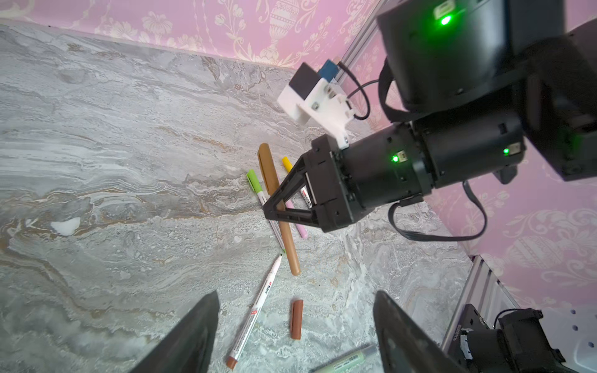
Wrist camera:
tool tip to the brown cap at (297, 305) (inches): 8.3
the bright green cap at (252, 176) fingertip range (inches): 10.8
required vertical fingertip shift to the tan-brown pen at (264, 154), wrist frame (inches; use signs: + is up): +0.4
the pink pen at (303, 232) distance (gripper tips) (inches): 10.1
